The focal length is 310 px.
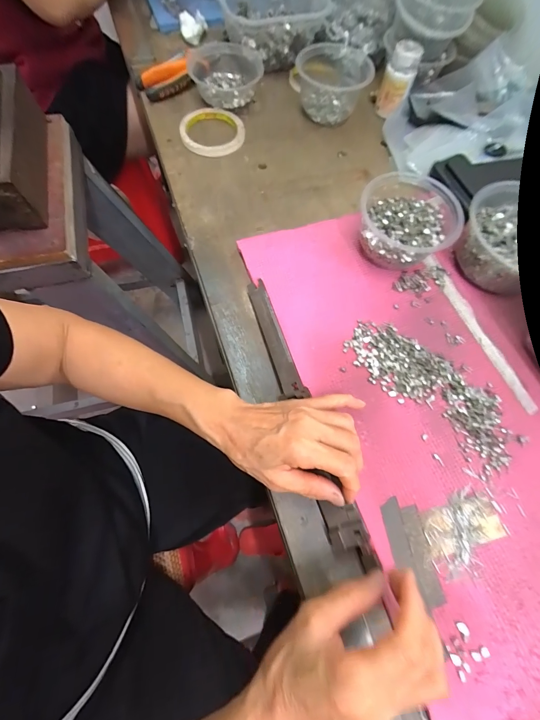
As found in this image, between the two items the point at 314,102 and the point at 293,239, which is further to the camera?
the point at 314,102

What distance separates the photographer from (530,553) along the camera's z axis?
285mm

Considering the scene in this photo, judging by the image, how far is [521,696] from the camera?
246mm

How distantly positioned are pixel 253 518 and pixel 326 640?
2.362 feet

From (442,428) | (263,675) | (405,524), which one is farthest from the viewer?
(442,428)

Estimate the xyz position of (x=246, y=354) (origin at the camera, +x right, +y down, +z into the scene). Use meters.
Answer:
(-0.027, -0.006, 0.357)

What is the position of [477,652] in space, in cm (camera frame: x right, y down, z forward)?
(17.1, 24.2, 25.4)

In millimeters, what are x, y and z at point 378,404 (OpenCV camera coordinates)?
(116, 47, 330)

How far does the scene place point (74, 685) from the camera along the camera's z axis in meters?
0.303

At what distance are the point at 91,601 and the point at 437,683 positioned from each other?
0.316m

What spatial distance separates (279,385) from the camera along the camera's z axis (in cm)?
32.9

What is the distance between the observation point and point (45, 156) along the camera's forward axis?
495mm

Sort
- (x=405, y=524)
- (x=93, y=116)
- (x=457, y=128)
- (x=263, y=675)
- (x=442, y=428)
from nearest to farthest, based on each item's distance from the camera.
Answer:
(x=263, y=675) → (x=405, y=524) → (x=442, y=428) → (x=457, y=128) → (x=93, y=116)

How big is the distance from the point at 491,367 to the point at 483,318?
0.215ft

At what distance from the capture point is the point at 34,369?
0.277 m

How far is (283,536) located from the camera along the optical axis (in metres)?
0.299

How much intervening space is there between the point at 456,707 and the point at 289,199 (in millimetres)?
560

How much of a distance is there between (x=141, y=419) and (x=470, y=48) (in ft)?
2.661

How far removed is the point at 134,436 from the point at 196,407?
11.03 inches

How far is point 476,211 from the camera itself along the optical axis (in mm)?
369

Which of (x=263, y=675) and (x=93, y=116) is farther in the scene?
(x=93, y=116)

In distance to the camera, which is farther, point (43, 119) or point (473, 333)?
point (43, 119)

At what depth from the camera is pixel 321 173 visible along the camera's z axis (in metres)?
0.460
